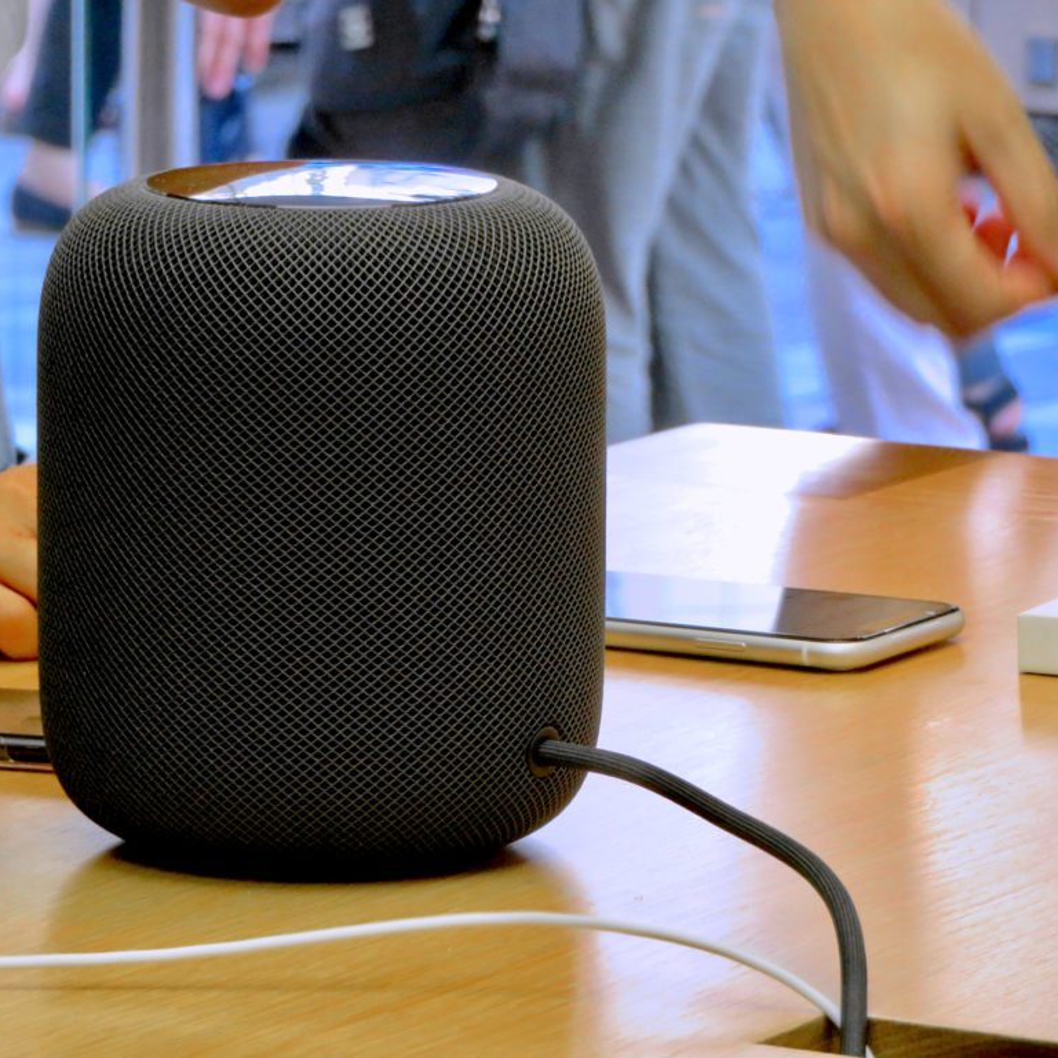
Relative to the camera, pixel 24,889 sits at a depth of 0.815 metres.
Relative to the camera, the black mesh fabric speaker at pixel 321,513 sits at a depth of 0.796 metres.
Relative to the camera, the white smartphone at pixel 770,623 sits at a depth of 1.009 metres.
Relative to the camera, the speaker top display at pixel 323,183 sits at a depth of 0.827 metres.
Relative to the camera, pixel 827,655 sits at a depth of 0.987 metres.
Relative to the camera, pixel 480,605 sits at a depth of 0.807 metres.
